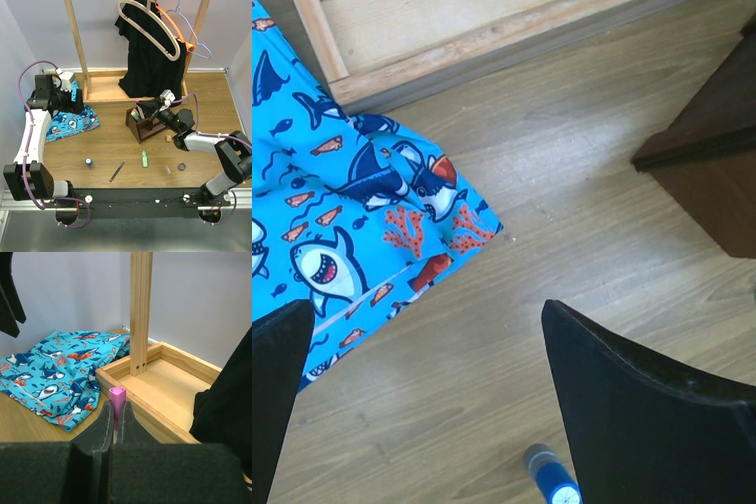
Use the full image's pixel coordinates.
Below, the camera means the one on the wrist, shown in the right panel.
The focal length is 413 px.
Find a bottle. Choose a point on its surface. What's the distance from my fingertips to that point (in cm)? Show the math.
Where the fingertips would meet: at (425, 309), depth ≈ 14.9 cm
Bottle: at (553, 481), depth ≈ 31.3 cm
Ahead = object depth − fingertip depth = 31.3 − 14.9 = 16.4 cm
Right of the fingertips ≈ 9.0 cm
Down from the fingertips ≈ 15.4 cm
Straight-line distance = √(ahead² + right² + down²) = √(16.4² + 9.0² + 15.4²) = 24.2 cm
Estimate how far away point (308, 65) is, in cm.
30.9
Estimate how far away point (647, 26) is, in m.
0.361
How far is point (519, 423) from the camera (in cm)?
36.1
